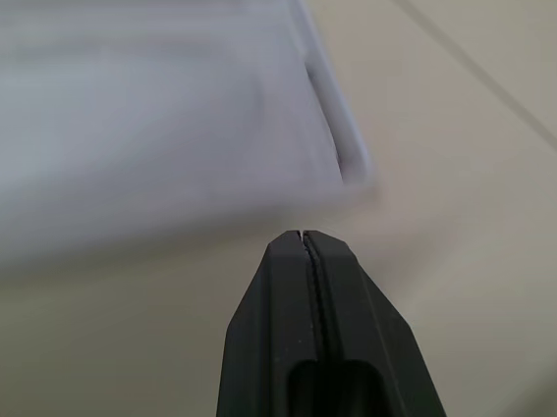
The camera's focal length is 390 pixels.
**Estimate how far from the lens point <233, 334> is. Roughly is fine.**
Around 6 cm.

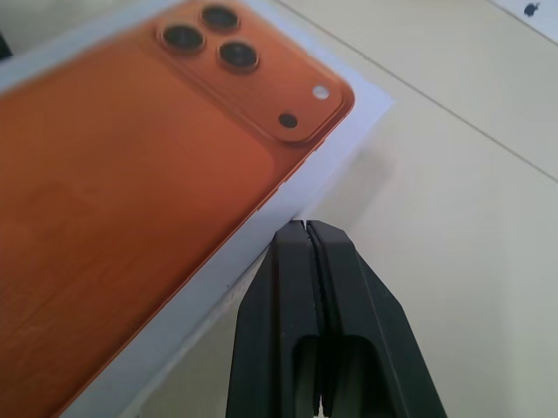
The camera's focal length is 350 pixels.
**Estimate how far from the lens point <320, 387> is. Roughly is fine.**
Around 6 cm.

